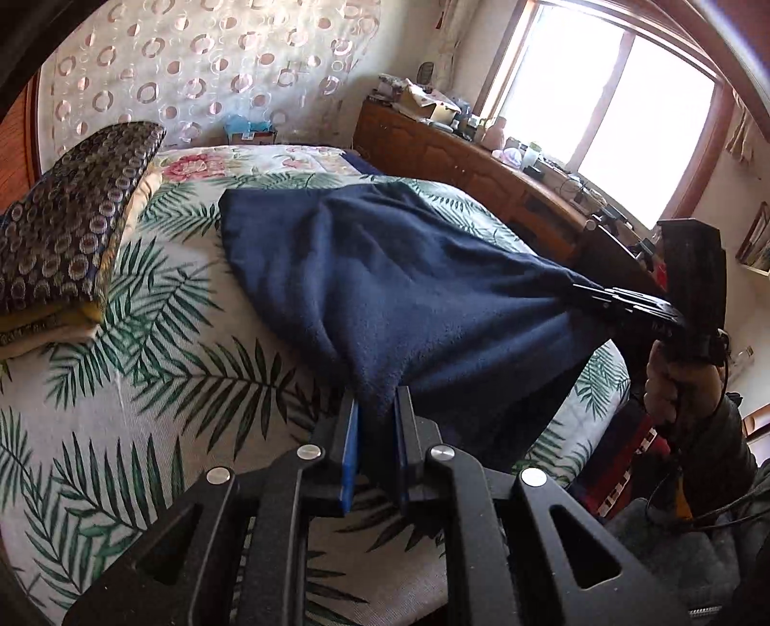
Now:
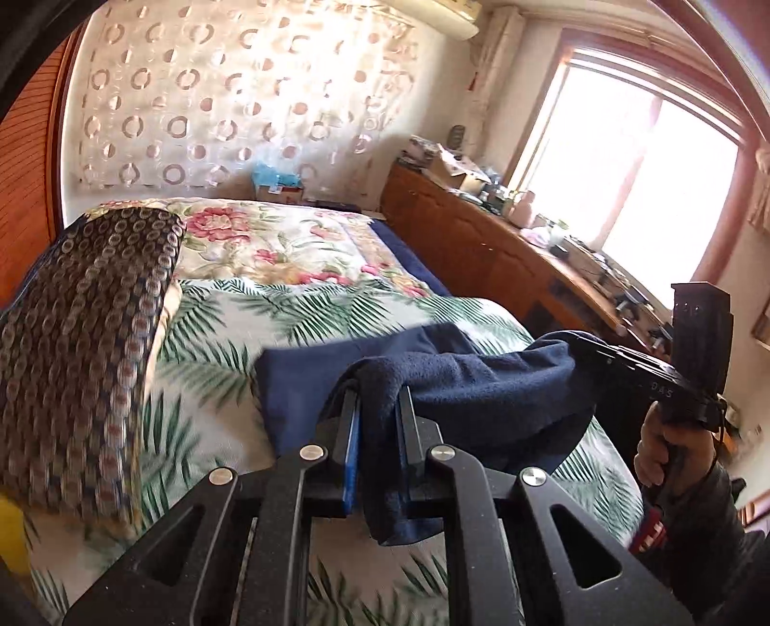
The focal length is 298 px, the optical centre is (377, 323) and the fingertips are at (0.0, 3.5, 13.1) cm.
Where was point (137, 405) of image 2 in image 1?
[114, 230]
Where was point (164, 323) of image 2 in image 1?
[145, 193]
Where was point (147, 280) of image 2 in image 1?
[131, 158]
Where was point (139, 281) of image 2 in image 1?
[124, 159]
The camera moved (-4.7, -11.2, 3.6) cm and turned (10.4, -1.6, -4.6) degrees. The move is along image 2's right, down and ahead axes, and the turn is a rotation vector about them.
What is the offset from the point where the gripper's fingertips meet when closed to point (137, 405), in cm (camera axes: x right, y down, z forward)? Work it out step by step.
Same point in image 1: (114, 230)
Lens distortion: too large to triangulate
Estimated depth ≈ 13.6 cm
Right of the camera ≈ -15.0 cm
Down from the camera ≈ 5.1 cm
Offset = (right, down, depth) - fingertips = (-15.0, 5.1, 13.6) - (0.0, 3.5, 13.1) = (-15.0, 1.6, 0.5) cm
Would closing now pinch that exact spot? no
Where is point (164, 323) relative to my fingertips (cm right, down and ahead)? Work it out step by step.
Same point in image 1: (145, 193)
Lens distortion: too large to triangulate
Estimated depth ≈ 22.0 cm
Right of the camera ≈ -19.4 cm
Down from the camera ≈ 0.0 cm
Offset = (right, down, depth) - fingertips = (-19.4, 0.0, 22.0) - (0.0, 3.5, 13.1) = (-19.4, -3.5, 8.9) cm
Would closing now pinch that exact spot? no
